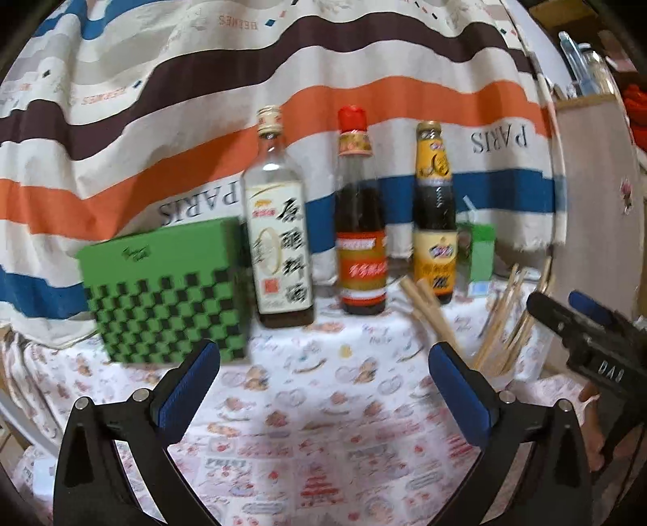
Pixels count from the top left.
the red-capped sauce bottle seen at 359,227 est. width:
2.2 in
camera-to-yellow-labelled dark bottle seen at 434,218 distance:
11.1 in
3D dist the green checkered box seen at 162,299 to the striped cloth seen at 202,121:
8.6 in
